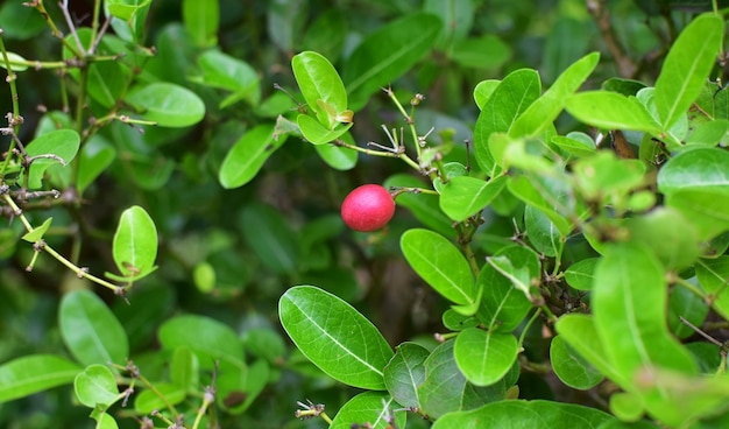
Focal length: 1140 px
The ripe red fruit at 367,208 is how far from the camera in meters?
0.366 meters.

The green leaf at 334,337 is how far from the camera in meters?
0.373 meters.

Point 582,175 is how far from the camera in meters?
0.287 meters.

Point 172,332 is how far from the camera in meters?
0.492 meters.

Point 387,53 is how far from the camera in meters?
0.493 meters.

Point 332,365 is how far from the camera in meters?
0.370 meters.

